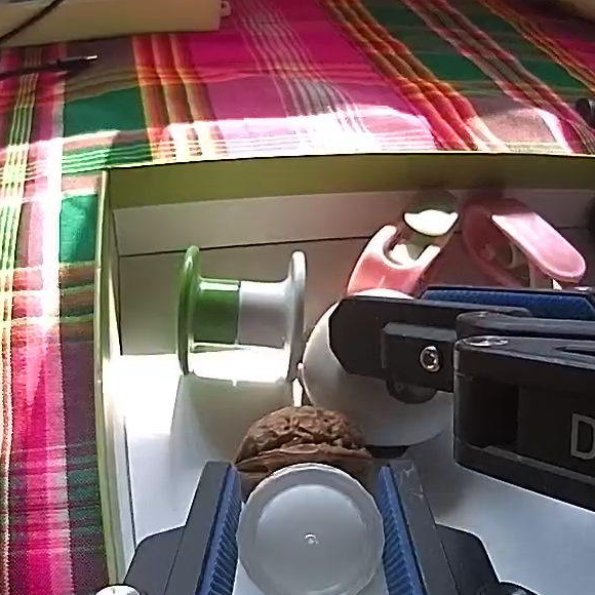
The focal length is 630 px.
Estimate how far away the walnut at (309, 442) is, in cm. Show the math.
Actual size ≈ 2.7 cm
Edges: (238, 447), (362, 440)
Size in pixels = sqrt((362 - 238)^2 + (447 - 440)^2) = 124 px
Depth = focal length * actual size / size in pixels = 630 * 2.7 / 124 = 13.7 cm
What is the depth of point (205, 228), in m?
0.194
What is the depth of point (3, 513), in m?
0.136
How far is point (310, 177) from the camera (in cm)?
19.0
